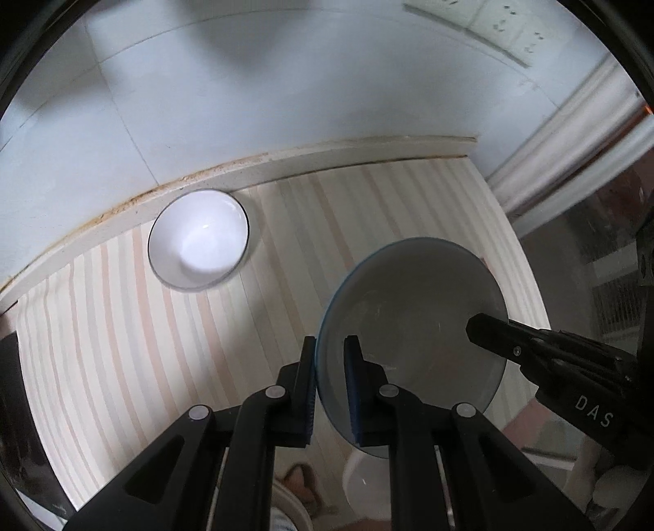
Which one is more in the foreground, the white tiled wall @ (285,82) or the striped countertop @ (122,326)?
The white tiled wall.
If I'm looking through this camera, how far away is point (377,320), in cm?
14.1 cm.
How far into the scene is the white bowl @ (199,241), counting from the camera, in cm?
27.3 cm.
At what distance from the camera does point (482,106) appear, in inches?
10.9 in.
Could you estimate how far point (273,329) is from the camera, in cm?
26.4 cm.
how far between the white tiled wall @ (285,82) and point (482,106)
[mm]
314 mm.
